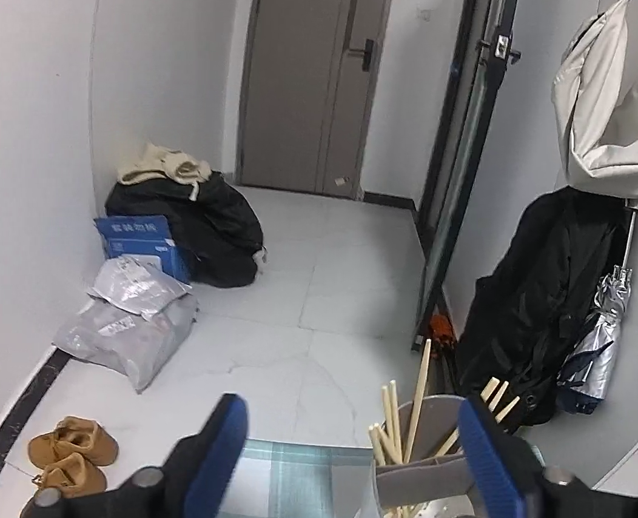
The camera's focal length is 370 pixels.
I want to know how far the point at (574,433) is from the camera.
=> 46.9 centimetres
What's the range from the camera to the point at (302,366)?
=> 111.8 centimetres
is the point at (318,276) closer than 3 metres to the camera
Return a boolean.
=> True
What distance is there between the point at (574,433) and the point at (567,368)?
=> 14.9 centimetres
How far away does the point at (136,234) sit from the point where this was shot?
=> 115.5 centimetres
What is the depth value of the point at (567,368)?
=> 44.2 centimetres
